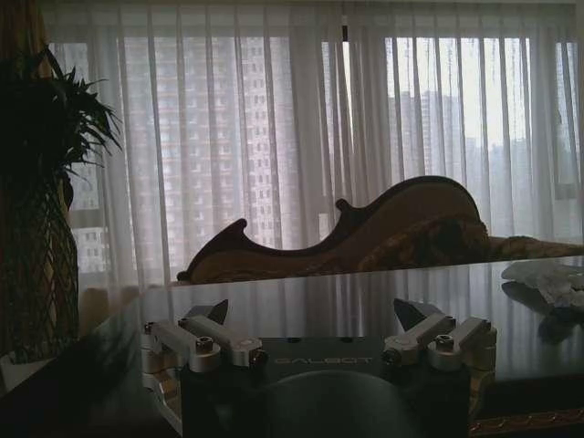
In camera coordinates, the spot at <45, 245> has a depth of 1.71 m.
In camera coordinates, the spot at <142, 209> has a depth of 2.38 m.
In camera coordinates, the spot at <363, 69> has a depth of 2.56 m.
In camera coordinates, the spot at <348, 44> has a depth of 2.54 m.
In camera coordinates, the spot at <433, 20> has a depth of 2.61 m.
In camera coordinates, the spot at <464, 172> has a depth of 2.66 m.
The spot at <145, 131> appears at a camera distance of 2.36 m.
